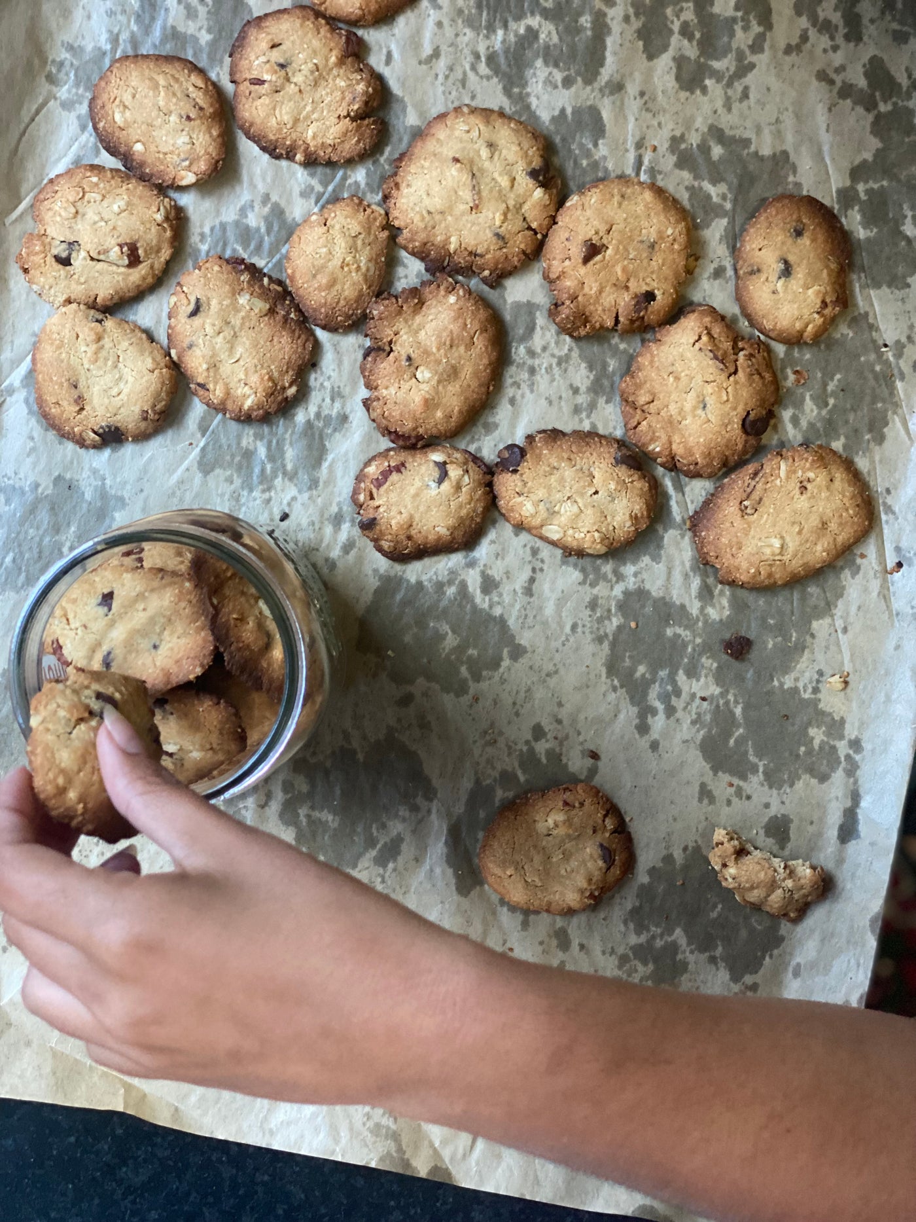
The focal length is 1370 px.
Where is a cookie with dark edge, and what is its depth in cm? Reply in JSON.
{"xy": [473, 193], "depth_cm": 51.0}
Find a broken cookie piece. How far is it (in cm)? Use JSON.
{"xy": [766, 876], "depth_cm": 50.0}
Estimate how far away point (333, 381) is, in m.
0.52
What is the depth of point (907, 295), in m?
0.51
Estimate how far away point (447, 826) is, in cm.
51.9
